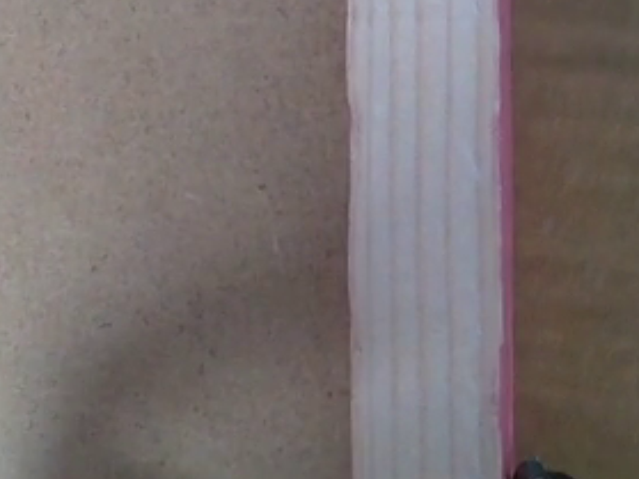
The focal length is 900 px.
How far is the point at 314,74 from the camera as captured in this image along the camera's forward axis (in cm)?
10.7

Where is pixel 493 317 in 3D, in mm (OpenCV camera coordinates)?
(16, 7, 84)

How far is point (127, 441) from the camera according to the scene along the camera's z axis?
0.371 ft

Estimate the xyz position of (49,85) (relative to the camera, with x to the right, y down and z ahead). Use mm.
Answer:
(-35, -20, 113)

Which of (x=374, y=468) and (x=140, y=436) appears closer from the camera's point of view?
(x=374, y=468)

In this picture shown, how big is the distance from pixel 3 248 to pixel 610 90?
0.253ft

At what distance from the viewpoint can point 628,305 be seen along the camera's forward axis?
98mm

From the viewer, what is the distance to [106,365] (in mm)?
114

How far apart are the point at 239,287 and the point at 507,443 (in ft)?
0.12

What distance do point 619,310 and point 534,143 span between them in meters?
0.02

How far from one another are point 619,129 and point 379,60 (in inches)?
1.14

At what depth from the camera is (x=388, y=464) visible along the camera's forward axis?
0.285ft

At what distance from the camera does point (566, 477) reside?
0.301 feet

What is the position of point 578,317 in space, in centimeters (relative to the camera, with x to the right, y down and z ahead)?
(2.8, 0.8, 10.0)

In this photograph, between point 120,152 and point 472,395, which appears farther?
point 120,152

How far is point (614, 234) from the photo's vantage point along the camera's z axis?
0.324ft

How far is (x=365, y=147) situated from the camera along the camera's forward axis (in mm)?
88

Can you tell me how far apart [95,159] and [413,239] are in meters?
0.05

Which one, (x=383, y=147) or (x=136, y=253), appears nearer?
(x=383, y=147)

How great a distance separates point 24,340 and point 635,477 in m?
0.08

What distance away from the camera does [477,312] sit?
0.09 metres
